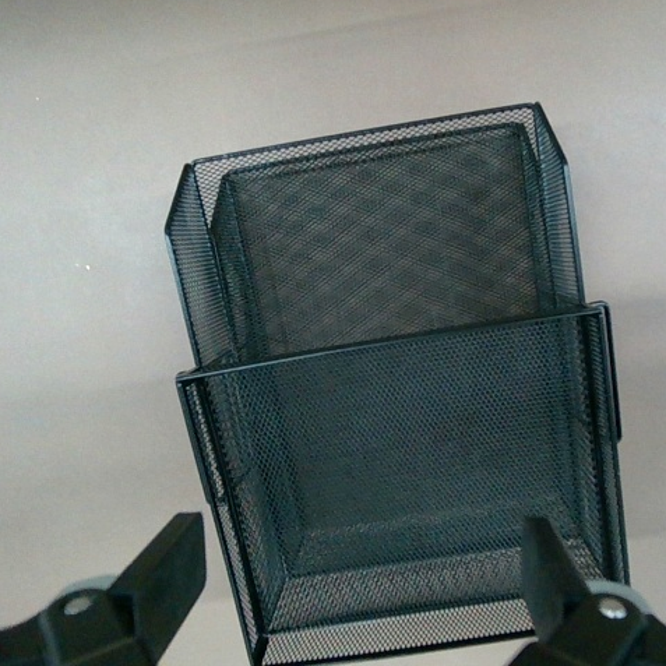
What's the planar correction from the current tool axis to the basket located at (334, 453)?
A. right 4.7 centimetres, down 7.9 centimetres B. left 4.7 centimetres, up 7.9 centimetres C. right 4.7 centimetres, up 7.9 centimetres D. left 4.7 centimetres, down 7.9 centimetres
D. left 4.7 centimetres, down 7.9 centimetres
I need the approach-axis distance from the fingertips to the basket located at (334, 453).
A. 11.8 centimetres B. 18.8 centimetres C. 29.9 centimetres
C. 29.9 centimetres
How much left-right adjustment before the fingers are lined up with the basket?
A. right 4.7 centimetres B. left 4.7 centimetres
B. left 4.7 centimetres
